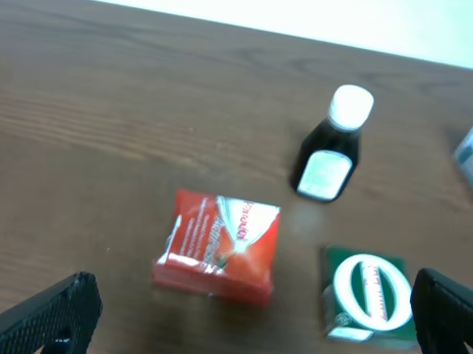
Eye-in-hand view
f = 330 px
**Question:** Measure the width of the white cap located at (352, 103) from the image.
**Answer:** ~0.030 meters

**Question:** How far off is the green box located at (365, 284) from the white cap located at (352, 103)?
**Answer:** ~0.136 meters

